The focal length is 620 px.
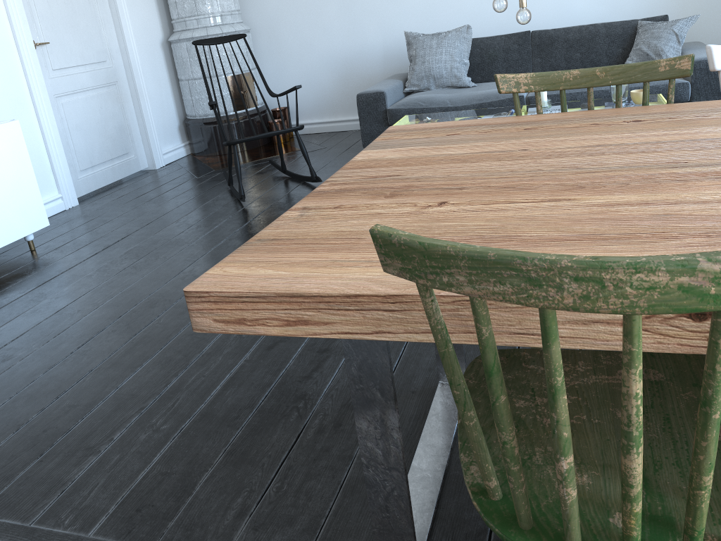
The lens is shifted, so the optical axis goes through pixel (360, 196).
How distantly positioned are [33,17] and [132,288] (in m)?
2.51

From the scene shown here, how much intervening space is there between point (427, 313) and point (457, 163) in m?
0.66

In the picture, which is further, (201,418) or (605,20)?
(605,20)

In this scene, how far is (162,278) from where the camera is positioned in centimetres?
283

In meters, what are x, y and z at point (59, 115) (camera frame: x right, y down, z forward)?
(-2.14, -0.57, 4.41)

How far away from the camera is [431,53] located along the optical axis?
15.3 feet

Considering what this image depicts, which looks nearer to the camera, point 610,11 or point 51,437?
point 51,437

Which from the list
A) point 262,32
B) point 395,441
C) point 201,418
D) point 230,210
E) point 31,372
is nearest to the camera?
point 395,441

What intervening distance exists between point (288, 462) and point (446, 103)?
10.3 ft

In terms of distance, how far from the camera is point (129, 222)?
381 centimetres

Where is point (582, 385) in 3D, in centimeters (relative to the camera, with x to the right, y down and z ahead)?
(34, 29, 94)

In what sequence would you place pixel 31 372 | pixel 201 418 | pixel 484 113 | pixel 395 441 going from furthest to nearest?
pixel 484 113 > pixel 31 372 > pixel 201 418 > pixel 395 441

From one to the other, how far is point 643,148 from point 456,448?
0.82 m

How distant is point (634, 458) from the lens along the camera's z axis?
0.57 m

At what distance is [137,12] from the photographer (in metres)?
5.16

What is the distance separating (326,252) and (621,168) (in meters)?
0.55

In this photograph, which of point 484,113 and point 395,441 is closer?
point 395,441

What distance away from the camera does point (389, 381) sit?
3.47 ft

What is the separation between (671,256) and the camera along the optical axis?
0.48 m

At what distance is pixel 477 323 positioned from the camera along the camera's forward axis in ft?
1.90

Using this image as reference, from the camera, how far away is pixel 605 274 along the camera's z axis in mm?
495

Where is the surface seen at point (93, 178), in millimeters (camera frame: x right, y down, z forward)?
(-2023, -136, 4694)

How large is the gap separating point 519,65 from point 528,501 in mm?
4364
